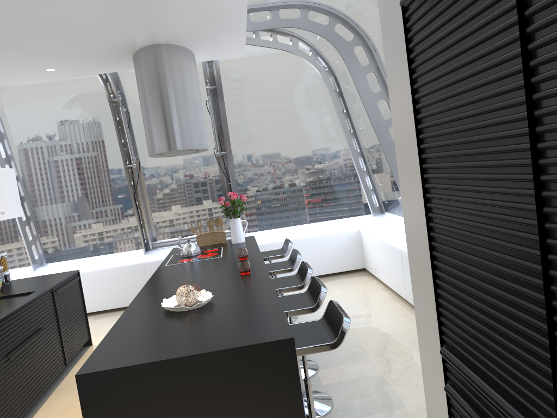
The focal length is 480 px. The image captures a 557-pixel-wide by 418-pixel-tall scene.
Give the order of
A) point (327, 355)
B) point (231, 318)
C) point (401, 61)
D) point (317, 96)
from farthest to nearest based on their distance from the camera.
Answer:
point (317, 96) > point (327, 355) > point (231, 318) > point (401, 61)

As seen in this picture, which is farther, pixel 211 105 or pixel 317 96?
pixel 317 96

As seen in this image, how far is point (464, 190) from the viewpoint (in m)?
1.25

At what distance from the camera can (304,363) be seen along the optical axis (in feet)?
8.60

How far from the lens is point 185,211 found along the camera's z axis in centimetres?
701

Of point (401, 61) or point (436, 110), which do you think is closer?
point (436, 110)

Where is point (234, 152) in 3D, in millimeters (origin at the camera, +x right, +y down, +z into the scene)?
(-625, -794, 6800)

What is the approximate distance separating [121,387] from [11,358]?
1.85 m

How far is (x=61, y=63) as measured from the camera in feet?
14.9

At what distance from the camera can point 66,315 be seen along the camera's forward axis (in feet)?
15.5

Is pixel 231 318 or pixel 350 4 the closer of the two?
pixel 231 318

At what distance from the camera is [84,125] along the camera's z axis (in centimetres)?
641

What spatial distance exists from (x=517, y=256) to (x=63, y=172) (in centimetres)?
655

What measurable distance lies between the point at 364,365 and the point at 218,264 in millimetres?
1545

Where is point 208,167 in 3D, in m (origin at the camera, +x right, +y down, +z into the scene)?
(-0.99, -0.58, 6.83)

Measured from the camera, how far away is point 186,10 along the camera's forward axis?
3.58m

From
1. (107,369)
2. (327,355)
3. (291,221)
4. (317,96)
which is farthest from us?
(291,221)

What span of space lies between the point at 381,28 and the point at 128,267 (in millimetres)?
5637

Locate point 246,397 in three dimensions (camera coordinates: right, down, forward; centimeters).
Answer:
(-15, 88, 226)

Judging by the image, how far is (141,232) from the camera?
672 centimetres

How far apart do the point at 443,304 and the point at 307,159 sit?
556 cm

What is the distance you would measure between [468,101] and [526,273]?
0.42 meters

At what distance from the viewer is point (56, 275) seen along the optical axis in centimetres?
512
